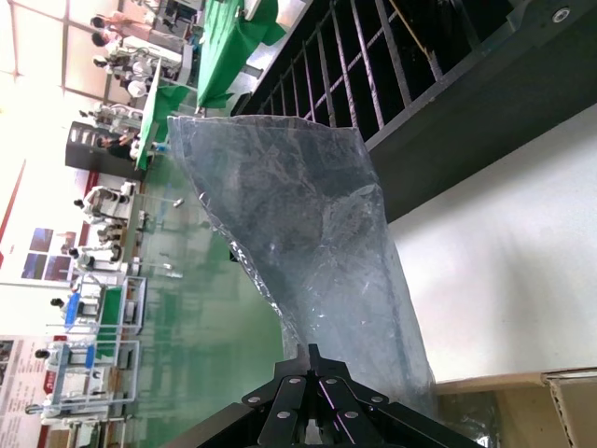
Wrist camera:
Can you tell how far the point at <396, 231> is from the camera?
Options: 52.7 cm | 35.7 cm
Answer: 52.7 cm
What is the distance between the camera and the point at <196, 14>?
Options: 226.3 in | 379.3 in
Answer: 226.3 in
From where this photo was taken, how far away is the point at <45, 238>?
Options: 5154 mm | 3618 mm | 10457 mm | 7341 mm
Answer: 7341 mm
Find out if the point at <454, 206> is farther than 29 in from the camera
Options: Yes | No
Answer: No
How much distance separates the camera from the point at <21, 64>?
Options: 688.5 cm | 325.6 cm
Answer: 688.5 cm
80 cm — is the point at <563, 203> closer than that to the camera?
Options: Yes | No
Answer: Yes
